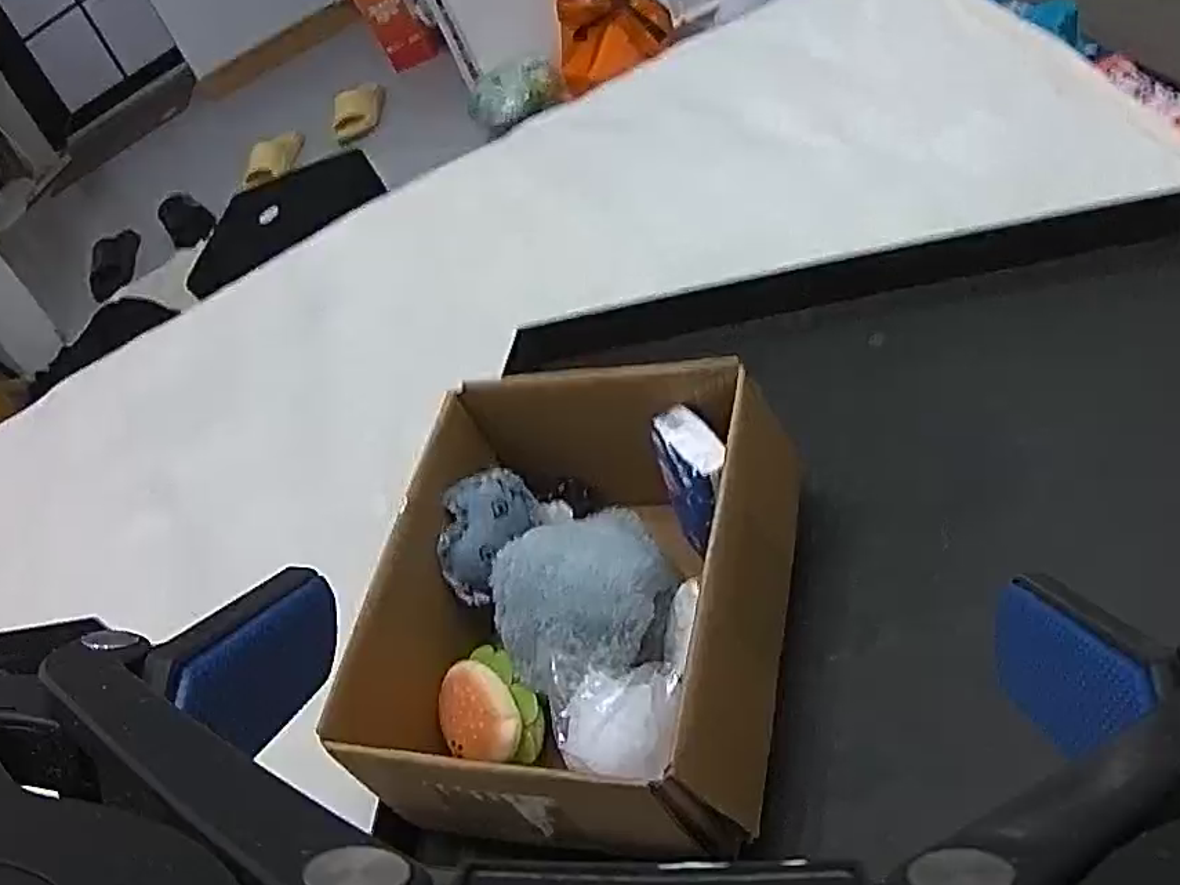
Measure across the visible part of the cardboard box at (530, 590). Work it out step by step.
Physical size ≈ 16.9 cm
Edges: (372, 573), (789, 620)
Size in the image = sqrt((789 - 372)^2 + (620 - 573)^2) = 420 px
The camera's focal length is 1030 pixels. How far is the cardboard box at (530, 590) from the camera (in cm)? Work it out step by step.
Depth = focal length * physical size / size in the image = 1030 * 16.9 / 420 = 41.4 cm
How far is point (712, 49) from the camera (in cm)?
84.9
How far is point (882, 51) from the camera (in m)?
0.743
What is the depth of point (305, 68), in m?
2.527
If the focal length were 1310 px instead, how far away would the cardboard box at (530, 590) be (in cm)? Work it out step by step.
Depth = focal length * physical size / size in the image = 1310 * 16.9 / 420 = 52.7 cm
